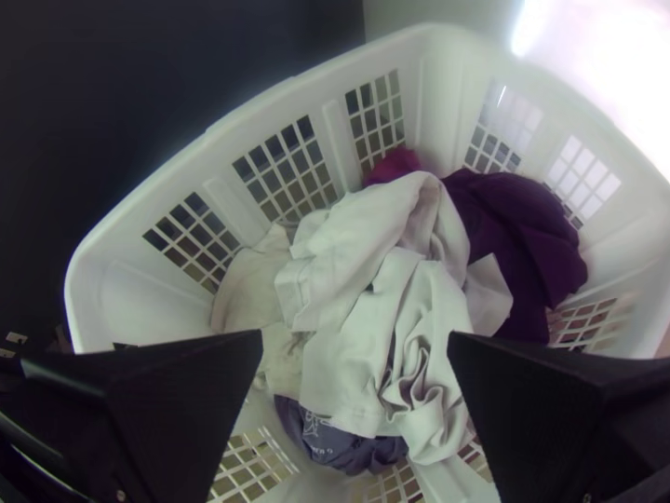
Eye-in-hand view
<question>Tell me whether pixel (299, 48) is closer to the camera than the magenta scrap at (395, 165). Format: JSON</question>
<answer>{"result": false}</answer>
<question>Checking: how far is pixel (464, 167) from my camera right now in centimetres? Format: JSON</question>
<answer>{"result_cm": 44.0}</answer>
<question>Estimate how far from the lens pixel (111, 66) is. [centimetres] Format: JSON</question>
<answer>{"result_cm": 51.0}</answer>
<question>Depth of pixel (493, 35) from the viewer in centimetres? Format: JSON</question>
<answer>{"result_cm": 50.7}</answer>
